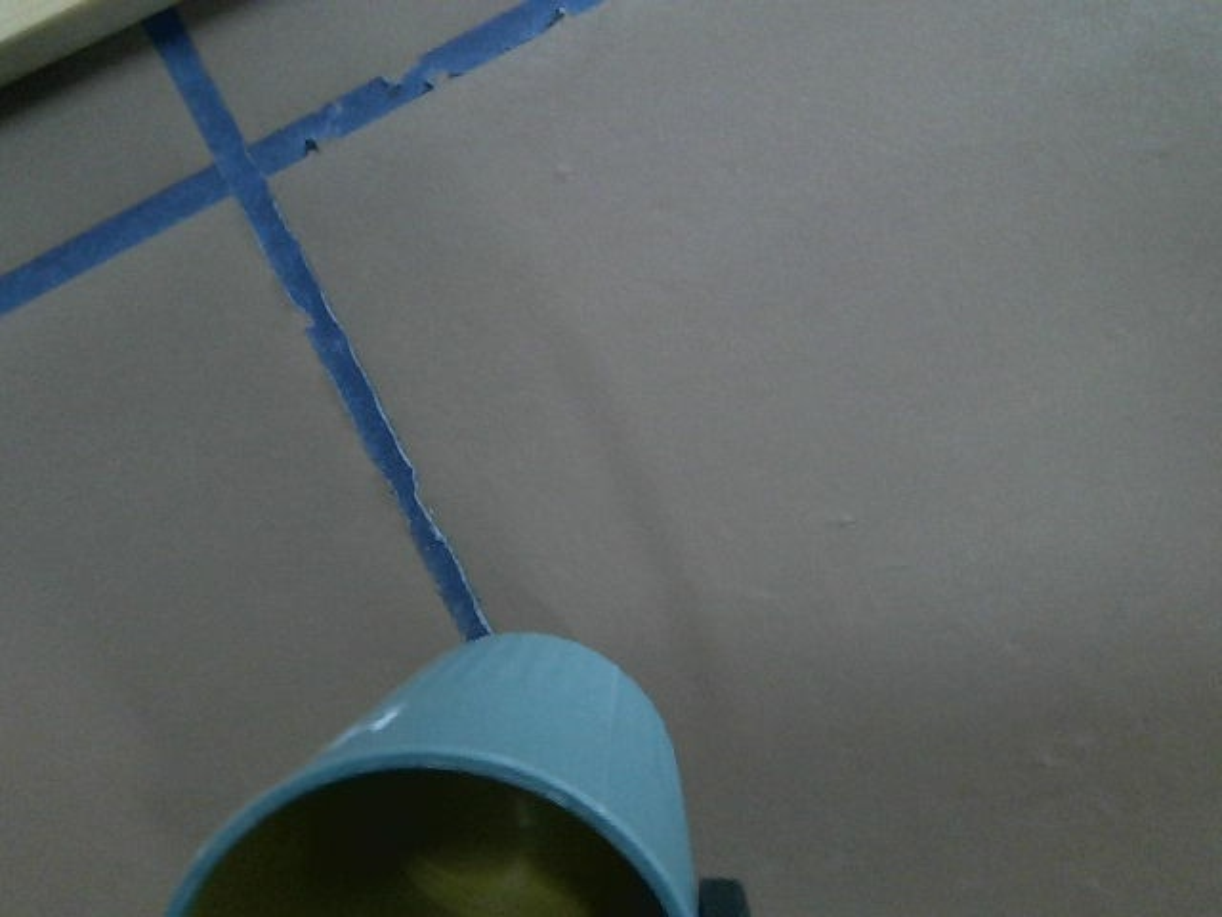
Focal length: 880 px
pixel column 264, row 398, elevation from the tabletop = 0 mm
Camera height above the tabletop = 249 mm
